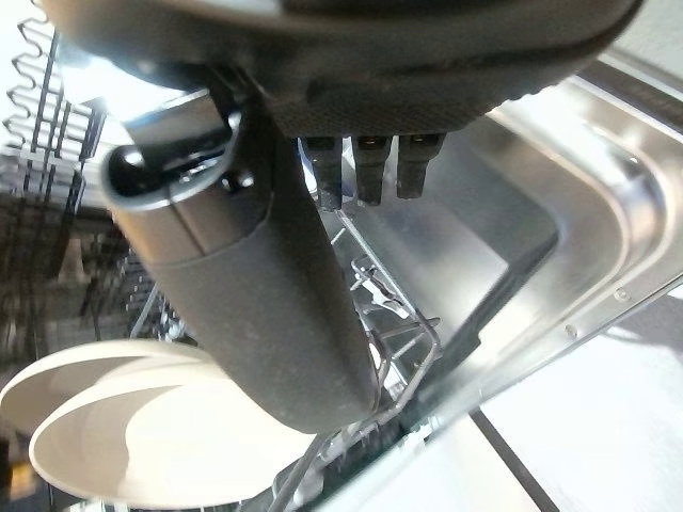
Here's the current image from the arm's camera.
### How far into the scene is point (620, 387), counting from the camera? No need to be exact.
0.58m.

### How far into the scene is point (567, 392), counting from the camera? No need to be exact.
0.63m.

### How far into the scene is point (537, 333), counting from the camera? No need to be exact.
0.25m.

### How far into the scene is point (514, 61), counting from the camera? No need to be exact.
0.05m.

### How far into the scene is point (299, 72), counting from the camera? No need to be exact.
0.05m.

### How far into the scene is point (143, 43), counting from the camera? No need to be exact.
0.04m.

